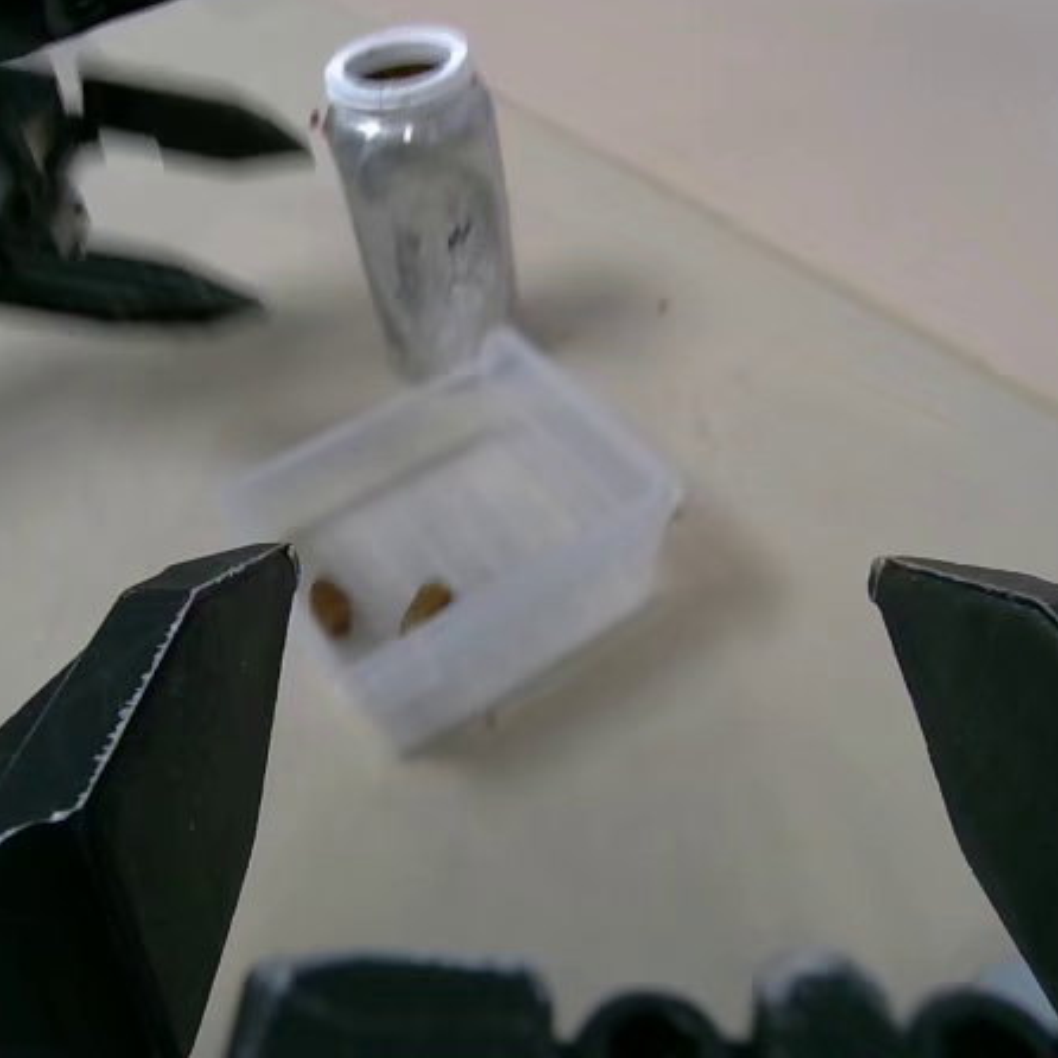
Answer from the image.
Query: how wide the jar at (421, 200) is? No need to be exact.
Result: 5 centimetres
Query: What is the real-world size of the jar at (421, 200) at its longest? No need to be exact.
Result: 11 centimetres
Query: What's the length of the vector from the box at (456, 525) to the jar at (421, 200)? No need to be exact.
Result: 10 centimetres
